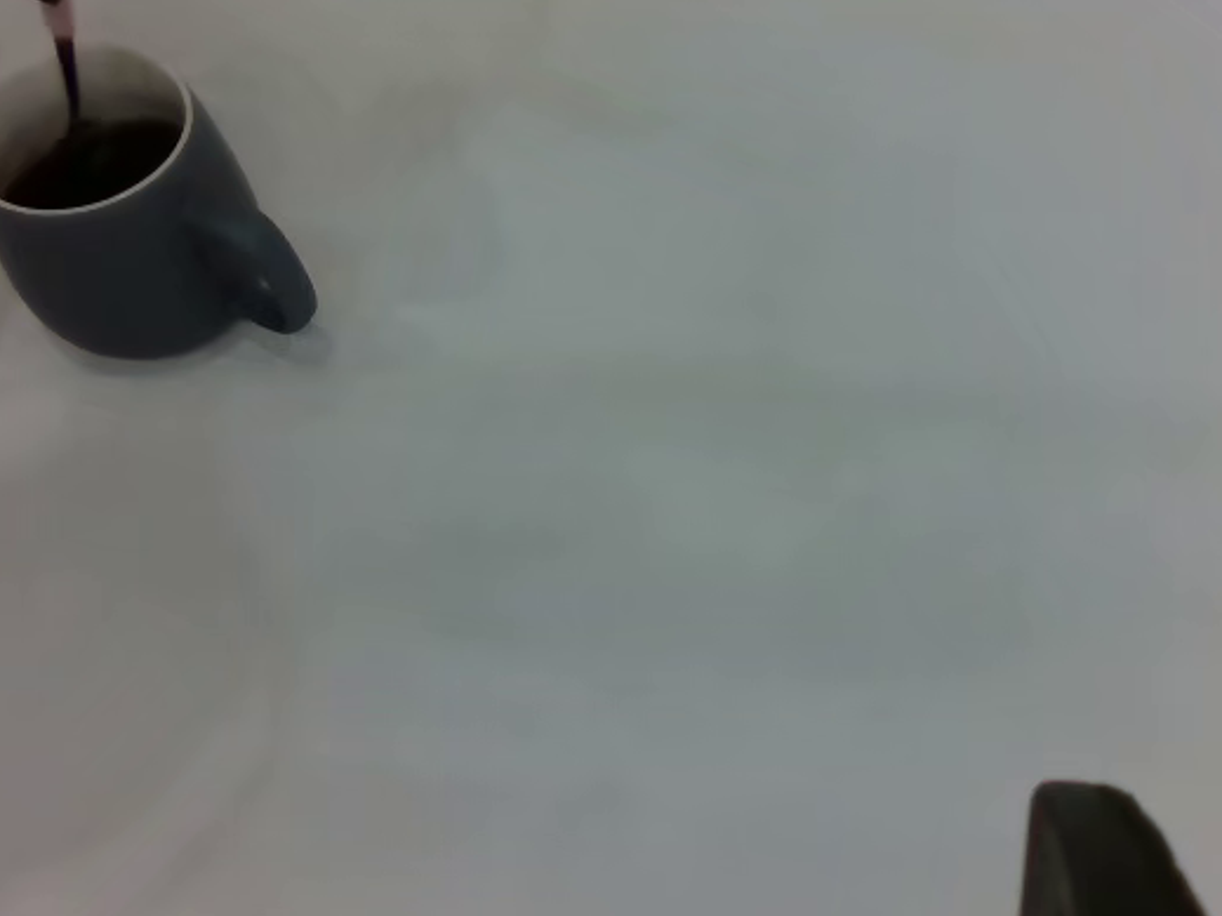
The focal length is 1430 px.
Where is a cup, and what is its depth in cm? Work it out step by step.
Position in the image: (140, 276)
Edges: (15, 289), (231, 154)
Apparent size = √((231 − 15)² + (289 − 154)²) = 255 px
Real size ≈ 9.5 cm
Depth = focal length × real size ÷ apparent size = 1430 × 9.5 ÷ 255 = 53.3 cm
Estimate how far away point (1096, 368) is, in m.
0.578
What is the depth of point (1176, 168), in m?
0.630
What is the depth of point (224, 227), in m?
0.519
